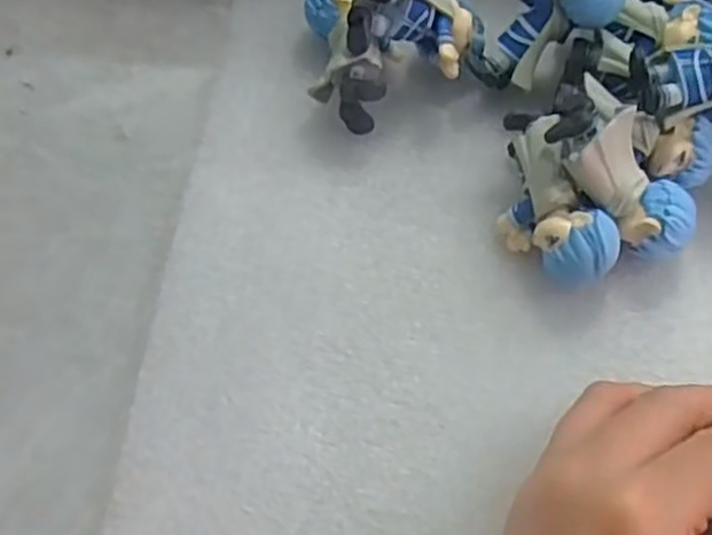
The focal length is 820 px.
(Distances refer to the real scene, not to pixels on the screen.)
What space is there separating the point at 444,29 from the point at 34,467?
20.2 centimetres

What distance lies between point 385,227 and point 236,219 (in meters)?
0.053

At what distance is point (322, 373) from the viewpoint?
269 millimetres

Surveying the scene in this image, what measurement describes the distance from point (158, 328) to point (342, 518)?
83mm

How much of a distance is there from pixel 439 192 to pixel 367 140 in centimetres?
3.5

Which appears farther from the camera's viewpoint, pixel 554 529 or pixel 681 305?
pixel 681 305

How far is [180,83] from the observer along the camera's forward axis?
13.00 inches

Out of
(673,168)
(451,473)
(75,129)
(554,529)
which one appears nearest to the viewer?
(554,529)

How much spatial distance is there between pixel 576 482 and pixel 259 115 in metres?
0.184

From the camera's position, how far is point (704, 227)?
29.6 centimetres

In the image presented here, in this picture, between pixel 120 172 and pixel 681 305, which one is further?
pixel 120 172

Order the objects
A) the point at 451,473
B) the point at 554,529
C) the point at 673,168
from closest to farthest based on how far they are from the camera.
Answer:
the point at 554,529 → the point at 451,473 → the point at 673,168

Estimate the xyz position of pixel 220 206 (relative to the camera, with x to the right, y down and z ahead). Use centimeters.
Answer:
(-4.7, -2.2, 29.2)

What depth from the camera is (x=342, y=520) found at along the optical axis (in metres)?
0.250

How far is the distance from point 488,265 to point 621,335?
0.052 meters

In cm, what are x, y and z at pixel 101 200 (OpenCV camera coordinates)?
(-9.3, -2.5, 30.5)

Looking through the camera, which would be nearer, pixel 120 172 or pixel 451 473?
pixel 451 473

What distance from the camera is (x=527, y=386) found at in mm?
269

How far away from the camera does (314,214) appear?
0.296 metres

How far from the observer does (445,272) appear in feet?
0.943

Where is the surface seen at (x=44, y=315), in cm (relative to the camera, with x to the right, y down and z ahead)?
(-10.5, 1.6, 28.3)

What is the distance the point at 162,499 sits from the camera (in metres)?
0.245

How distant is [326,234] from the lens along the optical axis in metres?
0.292
